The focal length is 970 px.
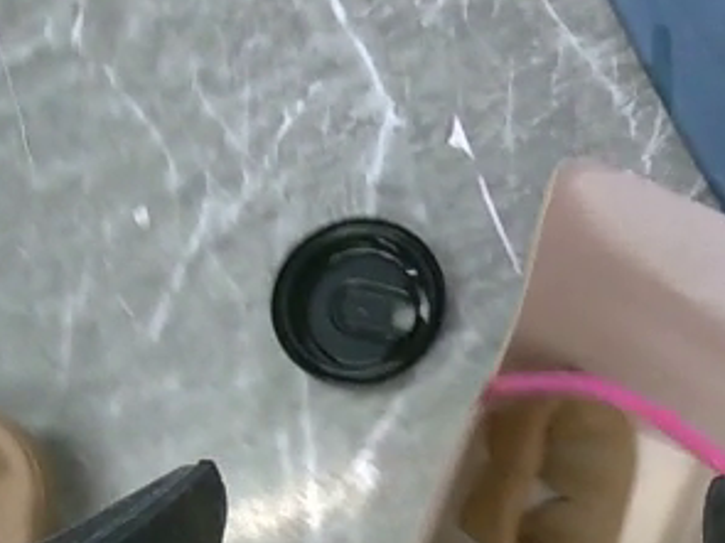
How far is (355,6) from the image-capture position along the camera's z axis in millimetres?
572

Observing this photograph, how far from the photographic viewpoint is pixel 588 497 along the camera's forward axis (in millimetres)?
455

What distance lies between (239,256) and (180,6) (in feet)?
0.50

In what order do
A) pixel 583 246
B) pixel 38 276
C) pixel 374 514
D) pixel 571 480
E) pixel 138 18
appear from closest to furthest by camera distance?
pixel 583 246, pixel 571 480, pixel 374 514, pixel 38 276, pixel 138 18

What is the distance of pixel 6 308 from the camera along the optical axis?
21.06 inches

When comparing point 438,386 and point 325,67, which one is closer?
point 438,386

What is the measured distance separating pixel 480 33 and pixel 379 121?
7.9cm

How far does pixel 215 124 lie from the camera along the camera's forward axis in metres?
0.56

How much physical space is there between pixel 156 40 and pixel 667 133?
0.29 meters

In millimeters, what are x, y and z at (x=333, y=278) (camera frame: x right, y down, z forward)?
(-14, 5, 514)

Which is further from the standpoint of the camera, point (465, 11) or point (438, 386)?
point (465, 11)

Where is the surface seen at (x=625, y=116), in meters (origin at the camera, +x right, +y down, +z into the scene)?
(0.148, -0.087, 0.539)

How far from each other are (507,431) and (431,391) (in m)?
0.09

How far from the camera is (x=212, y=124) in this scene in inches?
21.93

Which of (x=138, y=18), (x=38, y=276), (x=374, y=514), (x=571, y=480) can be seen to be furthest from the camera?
(x=138, y=18)

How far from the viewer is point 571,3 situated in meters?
0.56

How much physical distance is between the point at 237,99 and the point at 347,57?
0.07 meters

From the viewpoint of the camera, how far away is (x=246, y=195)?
1.780 feet

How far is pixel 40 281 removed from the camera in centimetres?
53.8

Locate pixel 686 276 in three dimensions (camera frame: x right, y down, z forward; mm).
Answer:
(90, 1, 259)

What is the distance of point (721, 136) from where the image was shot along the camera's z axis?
20.53 inches

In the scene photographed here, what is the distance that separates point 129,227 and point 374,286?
13.7cm
